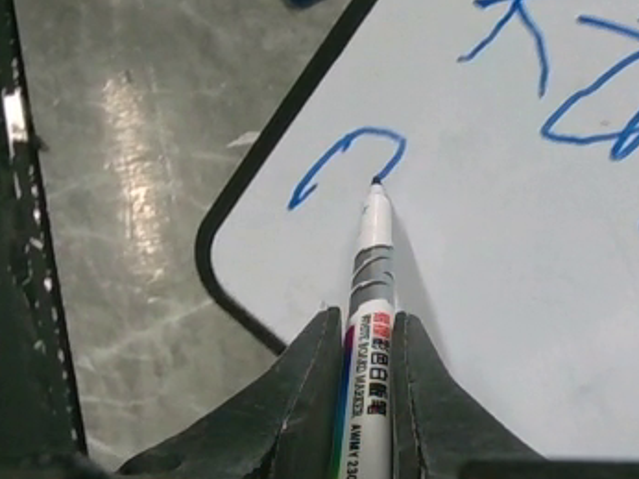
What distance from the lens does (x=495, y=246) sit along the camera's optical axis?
19.3 centimetres

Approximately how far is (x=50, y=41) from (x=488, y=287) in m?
0.324

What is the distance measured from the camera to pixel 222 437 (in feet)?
0.285

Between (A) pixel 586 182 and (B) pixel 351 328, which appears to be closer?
(B) pixel 351 328

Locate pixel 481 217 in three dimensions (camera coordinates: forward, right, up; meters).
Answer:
(0.193, 0.044, 0.006)

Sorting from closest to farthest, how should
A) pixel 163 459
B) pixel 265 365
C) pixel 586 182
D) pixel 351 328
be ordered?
pixel 163 459 < pixel 351 328 < pixel 586 182 < pixel 265 365

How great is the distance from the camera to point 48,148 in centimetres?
41.4

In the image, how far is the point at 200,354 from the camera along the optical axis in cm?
39.8

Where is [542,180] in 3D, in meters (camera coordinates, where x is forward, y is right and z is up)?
(0.185, 0.058, 0.015)

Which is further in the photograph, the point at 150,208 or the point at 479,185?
the point at 150,208

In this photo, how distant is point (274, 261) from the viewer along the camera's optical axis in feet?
0.716

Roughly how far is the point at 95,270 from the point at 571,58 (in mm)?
299

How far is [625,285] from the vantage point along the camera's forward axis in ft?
0.595

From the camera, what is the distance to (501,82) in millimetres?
184

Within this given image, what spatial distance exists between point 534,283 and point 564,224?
1.8 centimetres

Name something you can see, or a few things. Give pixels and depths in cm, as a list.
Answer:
- short curved blue stroke [373, 132]: 19.9 cm
- white marker [366, 356]: 13.2 cm
- board [619, 356]: 18.5 cm

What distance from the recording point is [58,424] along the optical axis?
0.393 metres

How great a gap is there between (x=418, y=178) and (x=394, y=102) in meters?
0.021
